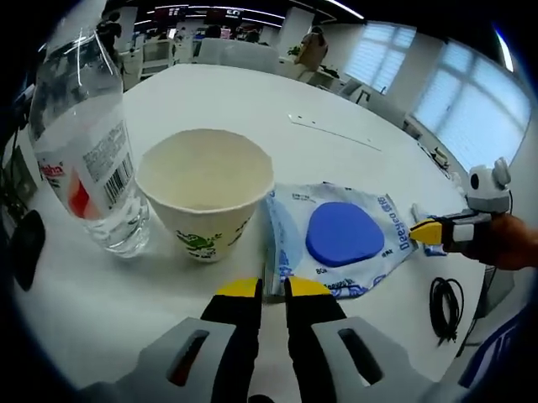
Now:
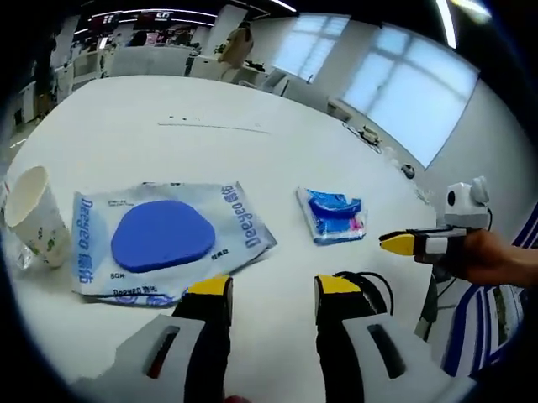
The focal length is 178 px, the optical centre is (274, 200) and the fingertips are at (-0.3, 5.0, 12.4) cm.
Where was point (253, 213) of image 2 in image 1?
[403, 223]
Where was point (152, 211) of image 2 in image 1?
[336, 211]
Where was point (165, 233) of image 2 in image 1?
[353, 233]
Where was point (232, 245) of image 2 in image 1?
[393, 247]
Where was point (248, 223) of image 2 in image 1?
[402, 231]
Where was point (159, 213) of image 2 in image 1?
[342, 214]
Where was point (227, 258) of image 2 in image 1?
[391, 256]
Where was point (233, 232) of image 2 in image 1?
[392, 237]
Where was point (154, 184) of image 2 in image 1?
[332, 185]
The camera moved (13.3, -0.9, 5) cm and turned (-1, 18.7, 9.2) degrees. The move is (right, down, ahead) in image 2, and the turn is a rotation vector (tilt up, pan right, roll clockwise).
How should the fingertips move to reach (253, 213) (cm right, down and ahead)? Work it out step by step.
In image 1: (403, 223)
Lens distortion: too large to triangulate
Estimated depth ~ 19.8 cm
Right of the camera = (x - centre x) * depth / focal length = (253 - 274) * 19.8 / 178 = -2.3 cm
Down from the camera = (y - centre y) * depth / focal length = (213 - 200) * 19.8 / 178 = 1.4 cm
From the fingertips = (right, down, depth) - fingertips = (-2.3, 1.4, 19.8) - (-0.3, 5.0, 12.4) = (-2.0, -3.6, 7.4) cm
Between the fingers? no
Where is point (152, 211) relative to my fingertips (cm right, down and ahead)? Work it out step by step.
In image 1: (336, 211)
Lens distortion: too large to triangulate
Estimated depth ~ 15.3 cm
Right of the camera ~ -12.6 cm
Down from the camera ~ 1.1 cm
From the fingertips = (right, down, depth) - fingertips = (-12.6, 1.1, 15.3) - (-0.3, 5.0, 12.4) = (-12.3, -3.9, 2.9) cm
Between the fingers? no
